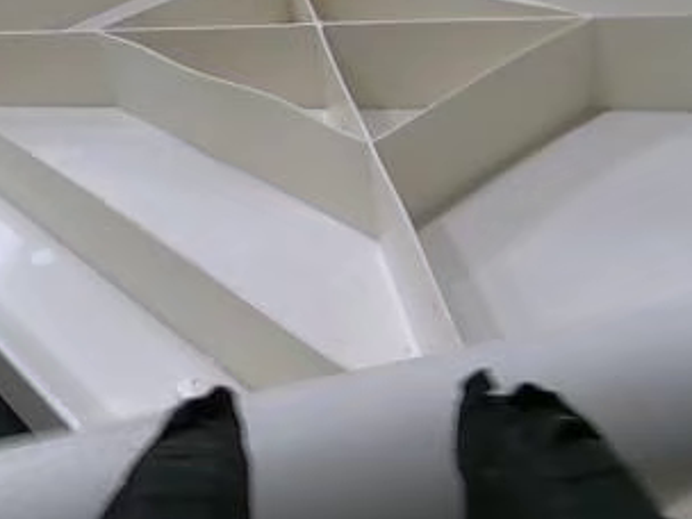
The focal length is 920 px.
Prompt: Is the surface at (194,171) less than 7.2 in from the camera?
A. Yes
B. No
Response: B. No

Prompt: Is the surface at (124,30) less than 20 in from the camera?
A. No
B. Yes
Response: B. Yes

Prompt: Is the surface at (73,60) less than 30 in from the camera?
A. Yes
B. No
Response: A. Yes

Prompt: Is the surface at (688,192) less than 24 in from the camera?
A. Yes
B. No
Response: A. Yes

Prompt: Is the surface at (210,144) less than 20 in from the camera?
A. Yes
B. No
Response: A. Yes

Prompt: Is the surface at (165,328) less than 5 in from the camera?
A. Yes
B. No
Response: B. No

